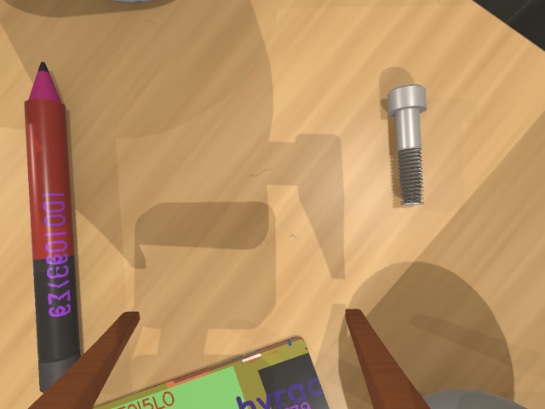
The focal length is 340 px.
[request] Would you say the bolt is less than 4.7 centimeters from the gripper's fingertips?
[reply] No.
[request] How far is the marker displaced sideways from the gripper fingers? Measure in cm.
[reply] 6.7 centimeters to the left.
[request] Relative to my gripper, is point x=26, y=280 on the left or the right?
[reply] Left.
[request] From the end effector's own viewpoint, up or down to point at the marker?
[reply] Up.
